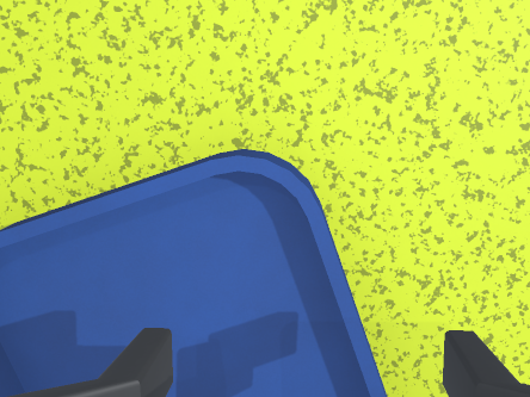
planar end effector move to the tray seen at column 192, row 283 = left 1.7in, up 0.1in
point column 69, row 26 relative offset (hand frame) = left 3.3in, up 3.9in, forward 1.7in
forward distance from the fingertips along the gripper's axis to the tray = 1.9in
